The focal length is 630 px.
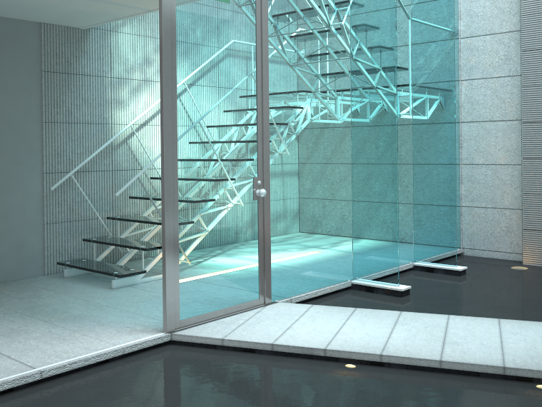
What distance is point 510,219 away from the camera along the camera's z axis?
5890mm

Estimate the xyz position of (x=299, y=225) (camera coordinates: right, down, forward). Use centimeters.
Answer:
(19, 14, 427)

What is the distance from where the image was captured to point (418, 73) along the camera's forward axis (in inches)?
210

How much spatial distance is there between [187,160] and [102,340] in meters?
1.04

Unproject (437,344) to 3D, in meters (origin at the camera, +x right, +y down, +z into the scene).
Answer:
(0.82, 0.69, 3.22)

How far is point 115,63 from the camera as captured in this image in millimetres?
5399

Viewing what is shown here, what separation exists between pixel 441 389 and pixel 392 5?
2701mm

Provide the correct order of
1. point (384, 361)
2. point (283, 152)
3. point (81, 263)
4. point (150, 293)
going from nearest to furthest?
point (384, 361) < point (283, 152) < point (150, 293) < point (81, 263)

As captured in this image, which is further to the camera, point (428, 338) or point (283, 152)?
point (283, 152)

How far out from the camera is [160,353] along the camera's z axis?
328 cm

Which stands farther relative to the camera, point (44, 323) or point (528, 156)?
point (528, 156)

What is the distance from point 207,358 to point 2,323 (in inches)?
51.2

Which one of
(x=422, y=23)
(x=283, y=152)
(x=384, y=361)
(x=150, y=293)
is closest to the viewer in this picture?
(x=384, y=361)

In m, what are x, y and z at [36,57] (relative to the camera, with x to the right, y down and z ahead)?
(-1.84, -1.14, 4.84)

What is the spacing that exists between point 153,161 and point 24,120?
1138 mm

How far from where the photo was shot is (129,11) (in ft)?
14.9

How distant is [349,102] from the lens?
466 centimetres

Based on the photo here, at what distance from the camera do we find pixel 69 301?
163 inches

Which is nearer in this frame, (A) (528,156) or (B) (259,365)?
(B) (259,365)

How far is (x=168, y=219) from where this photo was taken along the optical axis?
11.1 feet

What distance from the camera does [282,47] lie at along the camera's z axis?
4.05 m

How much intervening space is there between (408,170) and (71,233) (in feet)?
9.36

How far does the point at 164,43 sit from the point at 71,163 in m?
2.20
